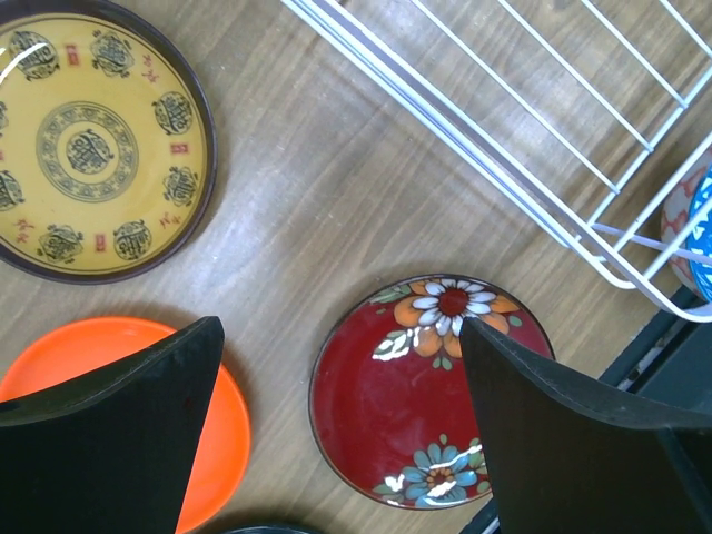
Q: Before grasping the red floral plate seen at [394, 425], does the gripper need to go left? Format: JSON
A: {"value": false}
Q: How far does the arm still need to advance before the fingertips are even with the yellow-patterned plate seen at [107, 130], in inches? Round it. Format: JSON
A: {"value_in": 5}
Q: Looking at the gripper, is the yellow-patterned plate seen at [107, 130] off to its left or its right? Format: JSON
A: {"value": "left"}
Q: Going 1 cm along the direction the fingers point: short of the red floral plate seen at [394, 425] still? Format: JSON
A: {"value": true}
